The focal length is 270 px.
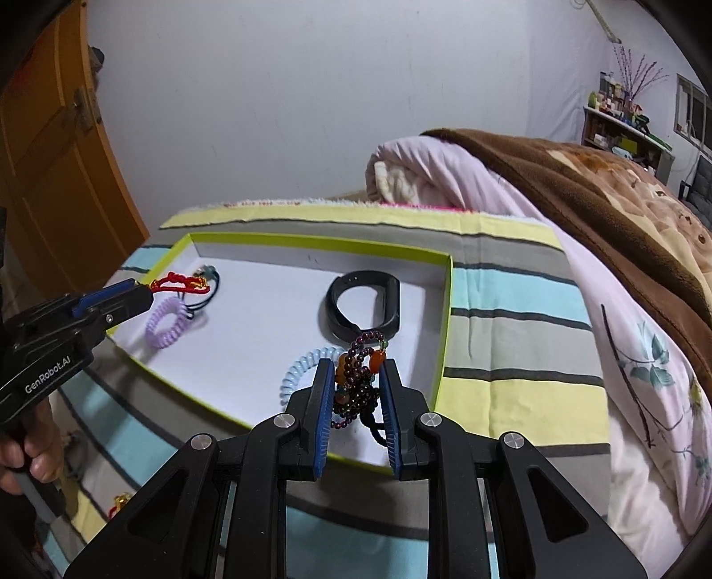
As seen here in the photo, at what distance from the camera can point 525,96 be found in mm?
1026

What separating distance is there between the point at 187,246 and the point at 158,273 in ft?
0.16

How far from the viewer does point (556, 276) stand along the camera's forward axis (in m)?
0.21

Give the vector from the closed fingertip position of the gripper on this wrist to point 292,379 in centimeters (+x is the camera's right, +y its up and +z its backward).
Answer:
(-4.1, -1.5, -4.0)

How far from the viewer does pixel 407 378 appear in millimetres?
166

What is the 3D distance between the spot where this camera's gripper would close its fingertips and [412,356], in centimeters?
6.0

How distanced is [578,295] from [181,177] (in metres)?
1.38

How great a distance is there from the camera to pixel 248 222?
1.084ft

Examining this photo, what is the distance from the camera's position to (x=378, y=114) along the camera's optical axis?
103.1 cm

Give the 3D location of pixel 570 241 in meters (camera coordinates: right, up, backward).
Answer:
(0.316, 0.084, -0.300)

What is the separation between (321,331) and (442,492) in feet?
0.52

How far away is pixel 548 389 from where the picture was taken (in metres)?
0.14

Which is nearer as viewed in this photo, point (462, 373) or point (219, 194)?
point (462, 373)

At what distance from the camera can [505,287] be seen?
0.20 metres

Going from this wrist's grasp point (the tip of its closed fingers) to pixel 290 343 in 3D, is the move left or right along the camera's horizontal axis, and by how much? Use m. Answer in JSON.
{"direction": "left", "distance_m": 0.047}

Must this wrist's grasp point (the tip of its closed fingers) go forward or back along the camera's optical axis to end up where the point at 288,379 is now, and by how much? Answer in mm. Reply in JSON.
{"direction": "forward", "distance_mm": 40}

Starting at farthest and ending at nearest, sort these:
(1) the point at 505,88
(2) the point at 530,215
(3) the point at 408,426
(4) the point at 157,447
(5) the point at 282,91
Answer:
1. (1) the point at 505,88
2. (5) the point at 282,91
3. (2) the point at 530,215
4. (4) the point at 157,447
5. (3) the point at 408,426

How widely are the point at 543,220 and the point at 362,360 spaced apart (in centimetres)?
35.7

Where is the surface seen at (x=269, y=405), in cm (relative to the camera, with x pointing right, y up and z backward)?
(-5.4, -6.8, -16.1)

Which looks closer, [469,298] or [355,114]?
[469,298]

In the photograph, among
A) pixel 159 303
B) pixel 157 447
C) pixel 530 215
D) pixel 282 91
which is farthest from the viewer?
pixel 282 91

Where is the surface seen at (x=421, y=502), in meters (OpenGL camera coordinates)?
(0.036, -0.108, -0.113)

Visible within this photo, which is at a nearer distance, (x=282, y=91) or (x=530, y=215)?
(x=530, y=215)

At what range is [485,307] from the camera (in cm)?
19.5

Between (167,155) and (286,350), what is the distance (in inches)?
48.79

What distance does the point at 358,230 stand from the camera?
283 millimetres

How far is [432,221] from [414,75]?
1.14 meters
